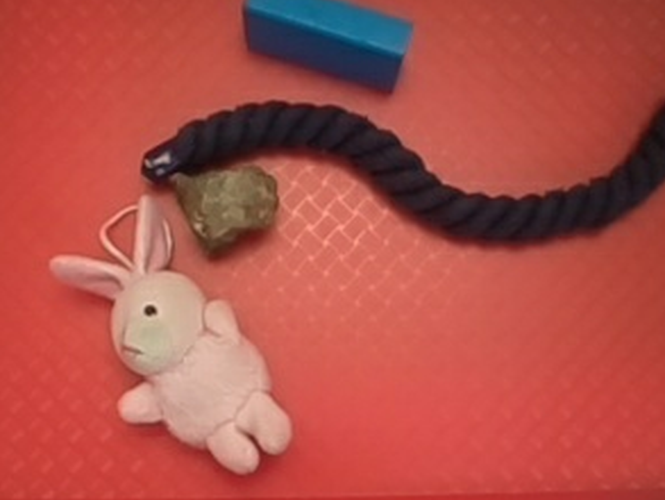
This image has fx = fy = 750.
Question: Discarding the one that sits lower in the picture, which of the pink bunny at (x=184, y=346) or the blue block at (x=325, y=35) is kept?
Answer: the blue block

Question: To shift a digital zoom from framing the brown stone at (x=225, y=207) to framing the blue block at (x=325, y=35), which horizontal direction must the view pan in the image, right or left?
Answer: right

Question: Suppose you tipped the photo onto its side so its top edge faced right. Which of the brown stone at (x=225, y=207) or the blue block at (x=325, y=35) would sit nearer the left edge?
Answer: the brown stone

Question: If this image were shown on a transparent display and viewed from its front, is the blue block at (x=325, y=35) to the right or left of the pink bunny at (x=184, y=346)?
Answer: right

